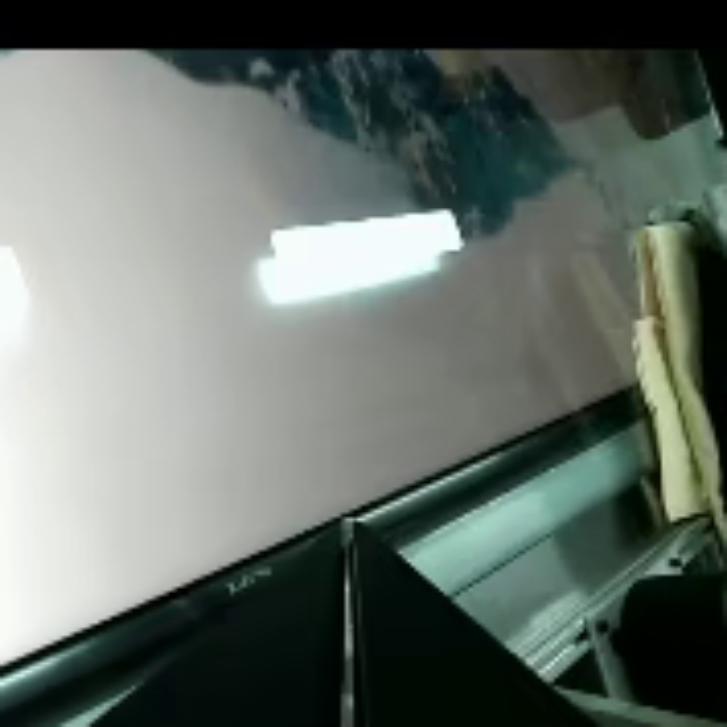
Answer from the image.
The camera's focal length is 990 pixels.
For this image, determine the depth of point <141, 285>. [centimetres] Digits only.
45.9
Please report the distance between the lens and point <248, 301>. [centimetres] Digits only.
50.8
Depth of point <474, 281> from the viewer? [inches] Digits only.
26.6
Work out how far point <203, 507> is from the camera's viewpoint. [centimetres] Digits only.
45.2
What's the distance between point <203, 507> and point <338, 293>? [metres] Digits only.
0.165
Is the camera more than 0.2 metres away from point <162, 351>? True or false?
True.
